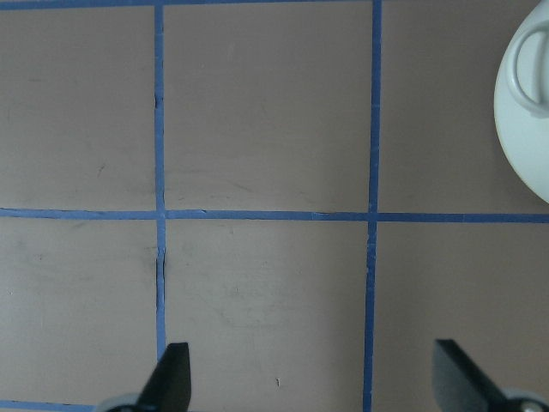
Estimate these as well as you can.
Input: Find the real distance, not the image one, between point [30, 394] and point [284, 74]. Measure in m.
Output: About 0.487 metres apart.
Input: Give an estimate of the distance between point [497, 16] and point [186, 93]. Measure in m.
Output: Looks like 0.343 metres.
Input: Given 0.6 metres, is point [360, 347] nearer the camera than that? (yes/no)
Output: Yes
